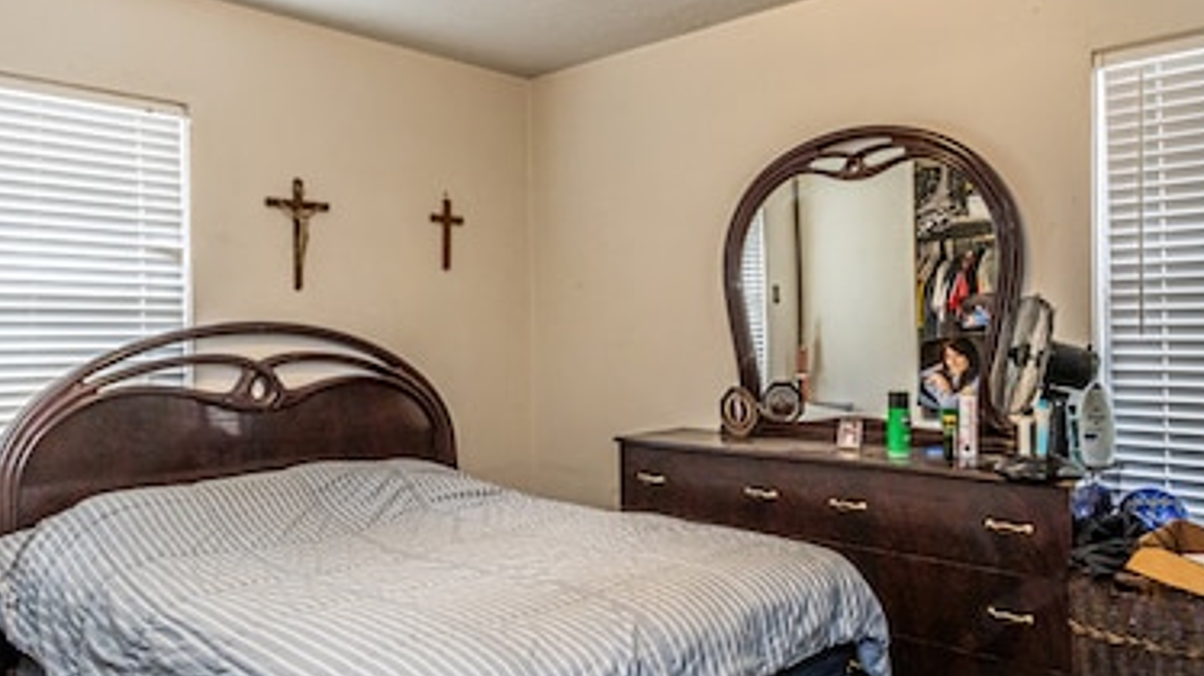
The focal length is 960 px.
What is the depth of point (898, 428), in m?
3.355
